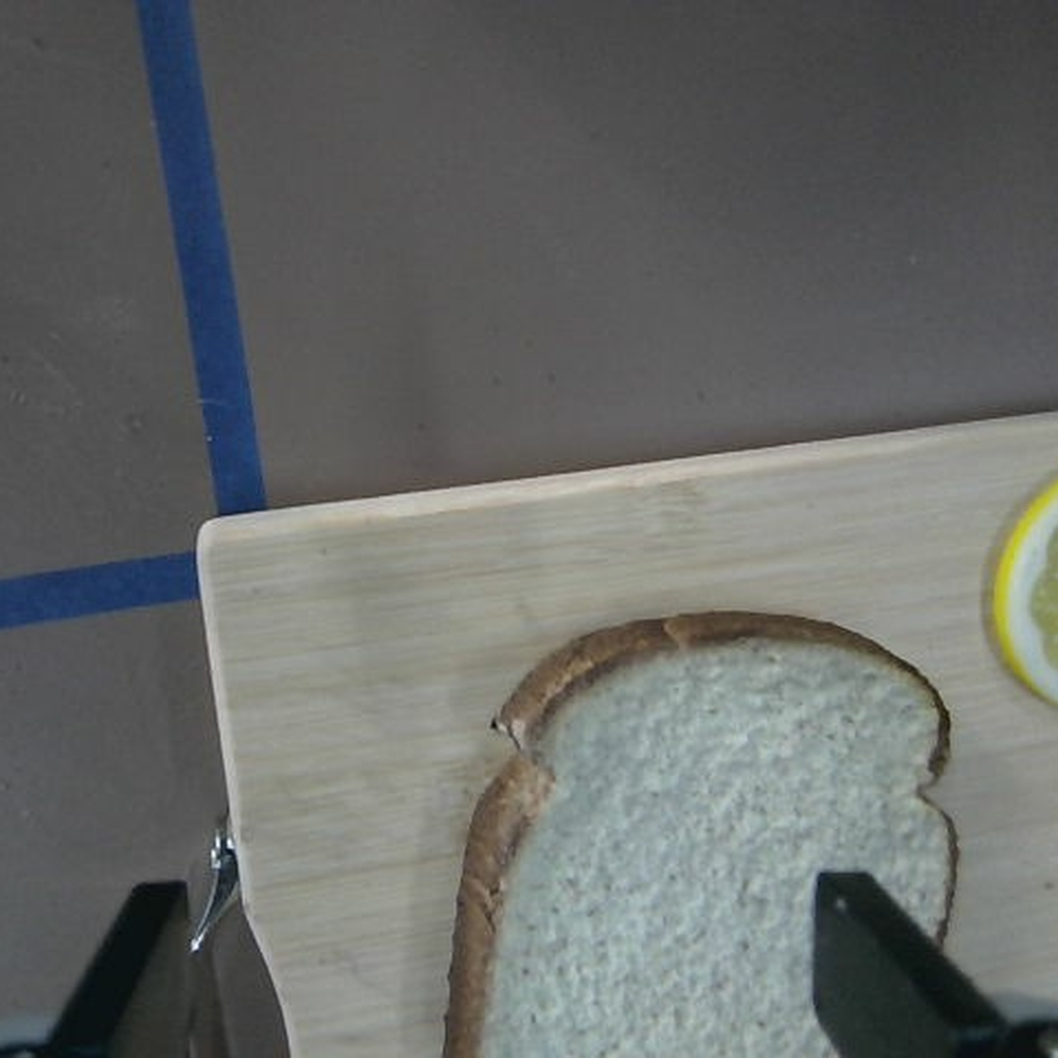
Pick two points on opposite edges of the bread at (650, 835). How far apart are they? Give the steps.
Physical size ≈ 10.2 cm
Edge pixels: (470, 835), (951, 835)
Size in the image = 951 − 470 = 481 px
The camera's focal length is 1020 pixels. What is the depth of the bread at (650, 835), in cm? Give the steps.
Depth = focal length × physical size ÷ size in the image = 1020 × 10.2 ÷ 481 = 21.6 cm
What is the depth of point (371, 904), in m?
0.210
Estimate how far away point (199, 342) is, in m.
0.201
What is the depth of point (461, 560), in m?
0.203
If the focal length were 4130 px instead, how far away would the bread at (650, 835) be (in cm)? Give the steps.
Depth = focal length × physical size ÷ size in the image = 4130 × 10.2 ÷ 481 = 87.6 cm
